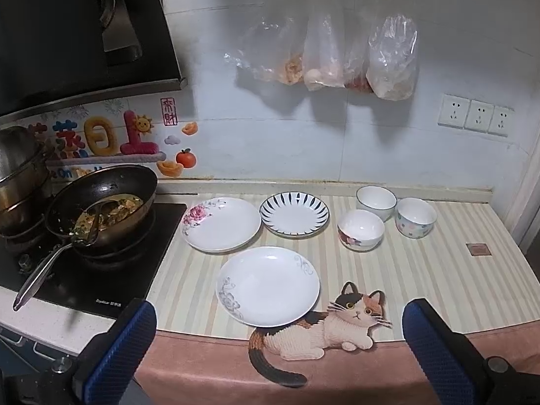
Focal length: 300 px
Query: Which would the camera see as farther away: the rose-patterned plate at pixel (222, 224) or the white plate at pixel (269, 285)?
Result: The rose-patterned plate is more distant.
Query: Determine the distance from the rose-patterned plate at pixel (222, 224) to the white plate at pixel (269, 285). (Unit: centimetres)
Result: That's roughly 25.7 cm.
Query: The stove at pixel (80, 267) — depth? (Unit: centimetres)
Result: Its depth is about 67.5 cm.
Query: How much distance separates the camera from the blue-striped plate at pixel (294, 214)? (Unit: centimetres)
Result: It's roughly 86.3 cm from the lens.
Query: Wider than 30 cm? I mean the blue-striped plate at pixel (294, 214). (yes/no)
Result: No
